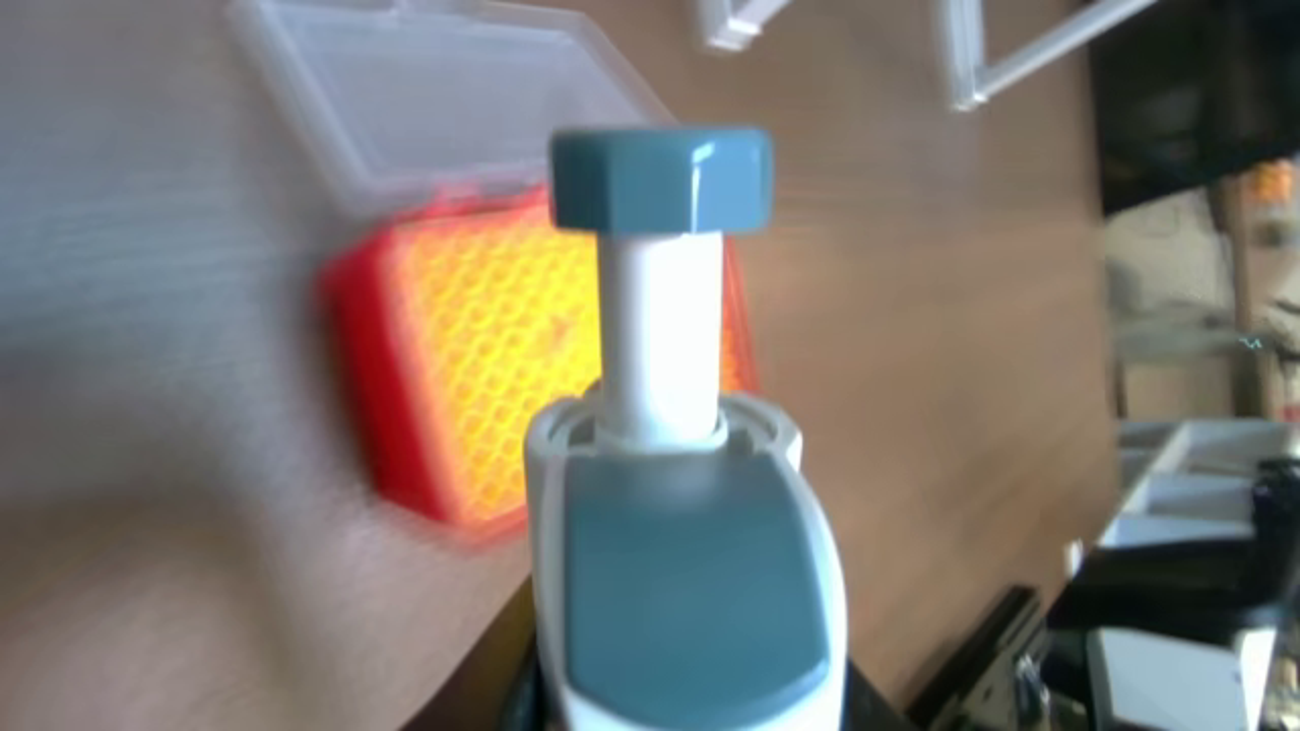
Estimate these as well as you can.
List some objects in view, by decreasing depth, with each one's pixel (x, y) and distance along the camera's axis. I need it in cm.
- clear plastic lid: [397, 106]; 22.9 cm
- red pipette tip box: [464, 317]; 18.5 cm

